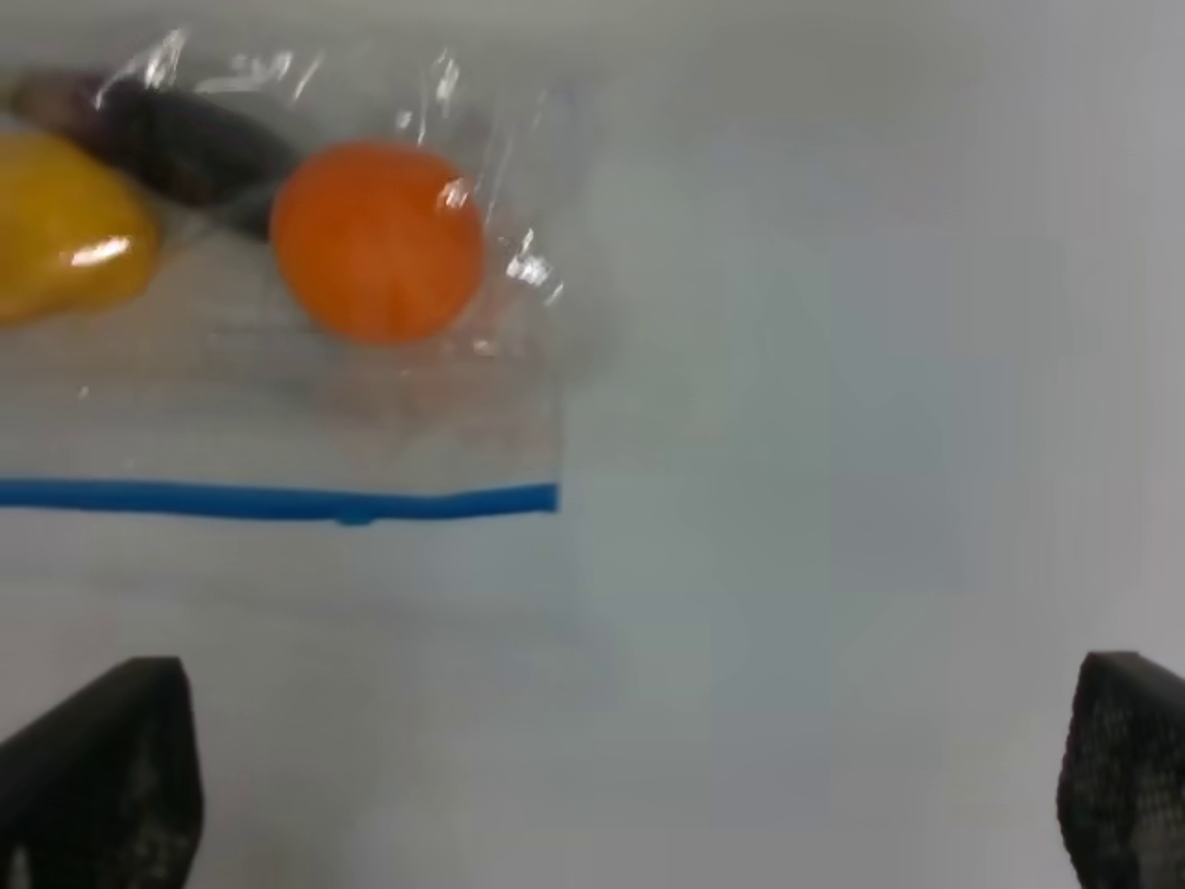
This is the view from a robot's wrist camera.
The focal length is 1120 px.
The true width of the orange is 3 in.
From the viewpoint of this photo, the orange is 16 in away.
